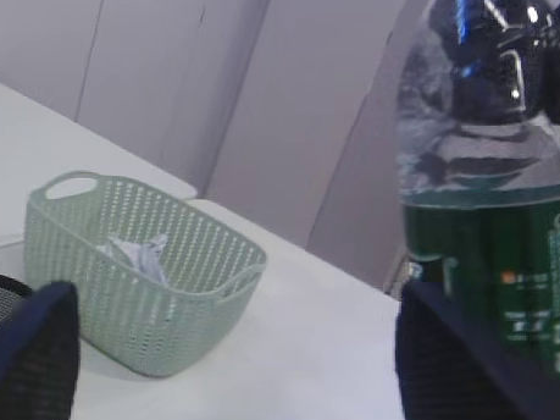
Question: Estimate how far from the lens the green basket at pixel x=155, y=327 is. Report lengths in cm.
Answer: 47.5

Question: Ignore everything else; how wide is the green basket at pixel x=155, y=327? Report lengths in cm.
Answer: 20.7

